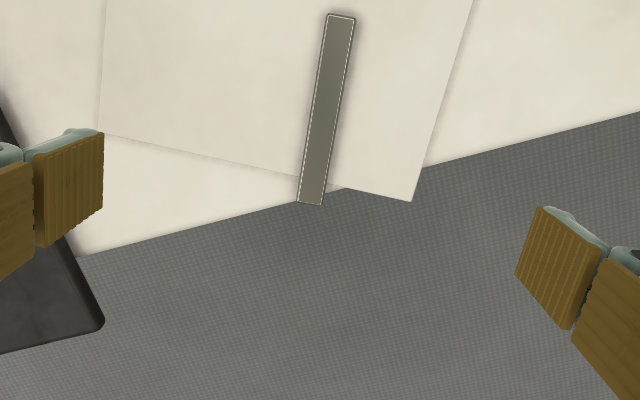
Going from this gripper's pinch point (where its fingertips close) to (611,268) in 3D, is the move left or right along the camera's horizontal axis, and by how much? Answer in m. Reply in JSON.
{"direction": "right", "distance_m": 0.091}

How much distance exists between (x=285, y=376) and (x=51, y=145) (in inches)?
54.71

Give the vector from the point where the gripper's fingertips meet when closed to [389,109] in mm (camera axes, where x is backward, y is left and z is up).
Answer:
(-228, -62, 83)

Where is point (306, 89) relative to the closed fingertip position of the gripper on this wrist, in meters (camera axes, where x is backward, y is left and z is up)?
(-0.224, 0.011, 0.100)

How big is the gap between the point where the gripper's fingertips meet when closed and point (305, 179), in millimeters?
245

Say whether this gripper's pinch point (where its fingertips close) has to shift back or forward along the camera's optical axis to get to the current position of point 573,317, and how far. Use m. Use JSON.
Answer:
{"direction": "back", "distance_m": 0.033}

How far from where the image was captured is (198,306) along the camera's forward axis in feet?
4.47

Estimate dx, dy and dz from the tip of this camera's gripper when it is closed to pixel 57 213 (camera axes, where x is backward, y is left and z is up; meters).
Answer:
(0.036, 0.089, -0.002)

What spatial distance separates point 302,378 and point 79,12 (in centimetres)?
125.1

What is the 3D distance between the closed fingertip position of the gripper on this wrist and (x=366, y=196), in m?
1.05

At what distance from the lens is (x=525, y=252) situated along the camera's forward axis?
0.657 feet

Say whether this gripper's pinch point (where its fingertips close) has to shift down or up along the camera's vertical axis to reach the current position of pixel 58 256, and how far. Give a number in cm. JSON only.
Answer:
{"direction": "down", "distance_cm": 5.2}

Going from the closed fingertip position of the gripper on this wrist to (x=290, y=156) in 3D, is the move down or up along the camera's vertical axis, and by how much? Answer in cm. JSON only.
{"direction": "up", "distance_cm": 4.3}

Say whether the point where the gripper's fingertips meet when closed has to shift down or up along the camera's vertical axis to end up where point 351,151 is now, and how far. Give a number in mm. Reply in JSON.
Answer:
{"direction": "up", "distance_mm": 47}

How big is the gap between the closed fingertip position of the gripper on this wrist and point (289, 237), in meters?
1.09

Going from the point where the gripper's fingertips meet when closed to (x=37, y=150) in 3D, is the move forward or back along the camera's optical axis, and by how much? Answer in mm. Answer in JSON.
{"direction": "back", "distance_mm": 47}

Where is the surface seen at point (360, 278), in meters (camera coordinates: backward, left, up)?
(-1.322, -0.111, -0.216)

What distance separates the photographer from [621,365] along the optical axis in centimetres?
13.7

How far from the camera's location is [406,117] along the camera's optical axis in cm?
43.1

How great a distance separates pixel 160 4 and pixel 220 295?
105.0 cm
